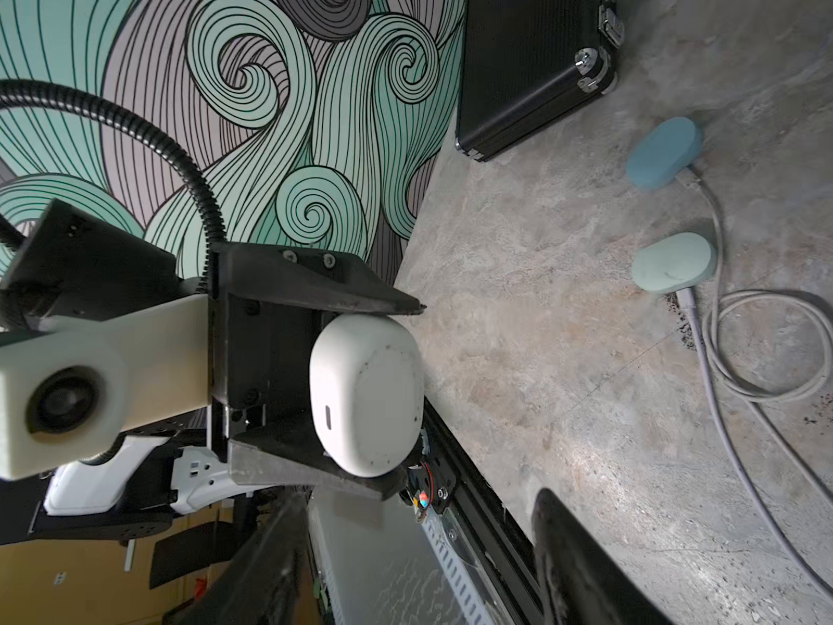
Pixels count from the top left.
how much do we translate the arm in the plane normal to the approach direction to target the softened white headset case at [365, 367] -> 0.016m left; 0.018m up
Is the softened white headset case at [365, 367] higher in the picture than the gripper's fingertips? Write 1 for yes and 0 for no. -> 1
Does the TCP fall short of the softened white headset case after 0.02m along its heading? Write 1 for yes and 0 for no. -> 1
